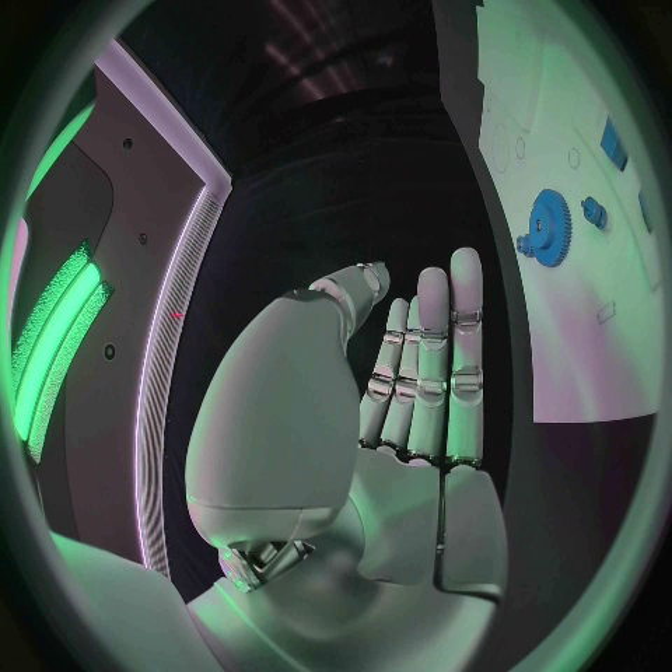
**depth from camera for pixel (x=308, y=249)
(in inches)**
33.4 inches

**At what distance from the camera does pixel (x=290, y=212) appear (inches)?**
37.3 inches

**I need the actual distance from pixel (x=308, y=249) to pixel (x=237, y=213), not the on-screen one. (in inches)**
28.7 inches

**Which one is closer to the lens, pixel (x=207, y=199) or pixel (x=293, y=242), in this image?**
pixel (x=293, y=242)

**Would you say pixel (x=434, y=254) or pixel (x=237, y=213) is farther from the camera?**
pixel (x=237, y=213)

